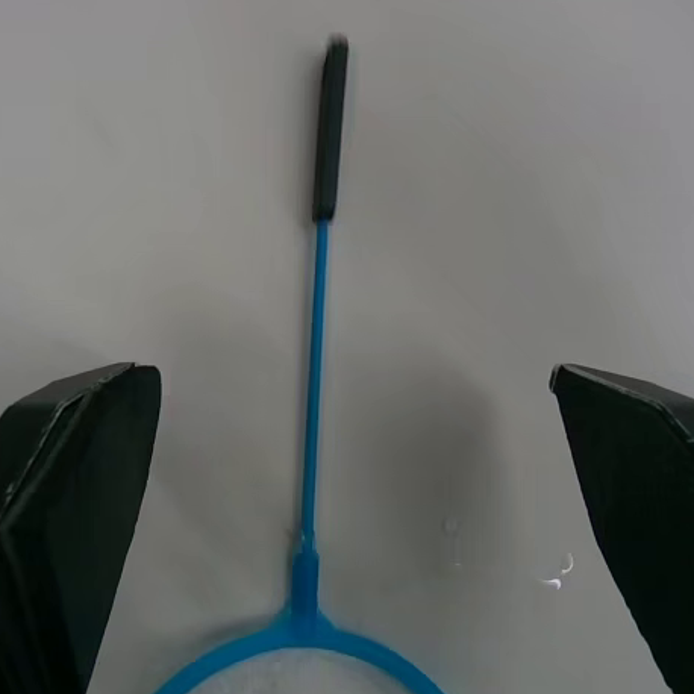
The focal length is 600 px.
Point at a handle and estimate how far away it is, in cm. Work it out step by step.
Pixel: (329, 132)
Edge pixels: (322, 220), (336, 36)
Span in the image = sqrt((336 - 322)^2 + (220 - 36)^2) = 185 px
Physical span ≈ 3.8 cm
Depth = focal length * physical span / span in the image = 600 * 3.8 / 185 = 12.3 cm
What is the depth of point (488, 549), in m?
0.11
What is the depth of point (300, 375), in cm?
11.4
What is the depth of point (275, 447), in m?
0.11
